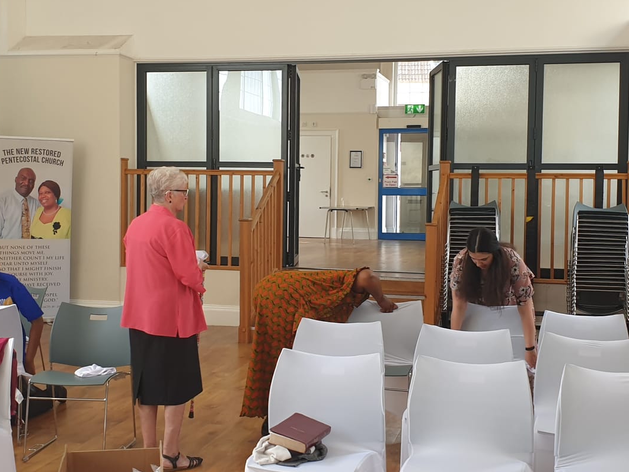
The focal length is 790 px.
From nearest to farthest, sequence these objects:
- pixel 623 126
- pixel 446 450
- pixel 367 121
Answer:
pixel 446 450
pixel 623 126
pixel 367 121

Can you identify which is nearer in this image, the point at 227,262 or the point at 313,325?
the point at 313,325

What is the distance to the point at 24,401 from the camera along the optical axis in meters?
5.01

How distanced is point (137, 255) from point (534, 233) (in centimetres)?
539

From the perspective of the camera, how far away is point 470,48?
8443 mm

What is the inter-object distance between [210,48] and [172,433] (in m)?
5.68

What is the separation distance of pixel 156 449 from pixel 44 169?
5.77 meters

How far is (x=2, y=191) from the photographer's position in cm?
844

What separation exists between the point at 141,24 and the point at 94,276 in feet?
9.68

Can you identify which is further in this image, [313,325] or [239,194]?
[239,194]

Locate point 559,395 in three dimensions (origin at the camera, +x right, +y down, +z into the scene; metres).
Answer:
(1.00, 0.65, 3.27)

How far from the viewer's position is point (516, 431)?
3262 millimetres

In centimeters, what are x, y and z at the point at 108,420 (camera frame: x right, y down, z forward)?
(-139, 125, 535)

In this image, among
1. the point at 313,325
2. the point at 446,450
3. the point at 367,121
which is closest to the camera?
the point at 446,450

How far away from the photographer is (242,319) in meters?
8.05

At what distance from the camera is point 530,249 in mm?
8405

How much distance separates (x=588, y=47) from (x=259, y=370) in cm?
542

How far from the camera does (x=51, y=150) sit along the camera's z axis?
28.3 feet

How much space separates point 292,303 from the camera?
4.65 meters

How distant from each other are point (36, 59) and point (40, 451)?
18.8ft

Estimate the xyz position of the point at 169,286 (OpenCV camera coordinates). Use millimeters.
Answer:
(-742, 259, 4039)

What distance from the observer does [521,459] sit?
3232mm

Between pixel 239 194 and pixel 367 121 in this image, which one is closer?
pixel 239 194
